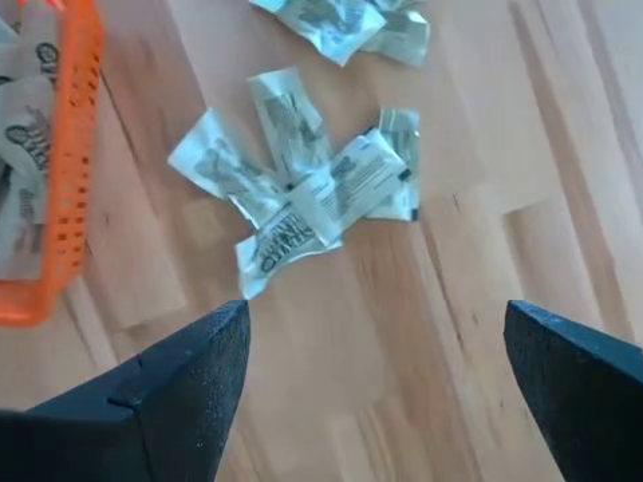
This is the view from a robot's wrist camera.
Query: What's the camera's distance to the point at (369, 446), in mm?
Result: About 243 millimetres
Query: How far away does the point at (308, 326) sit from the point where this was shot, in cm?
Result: About 24 centimetres
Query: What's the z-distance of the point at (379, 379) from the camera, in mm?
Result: About 242 millimetres
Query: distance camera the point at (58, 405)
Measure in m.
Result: About 0.06 metres
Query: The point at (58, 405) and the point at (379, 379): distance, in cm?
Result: About 20 centimetres
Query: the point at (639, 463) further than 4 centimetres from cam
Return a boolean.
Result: True
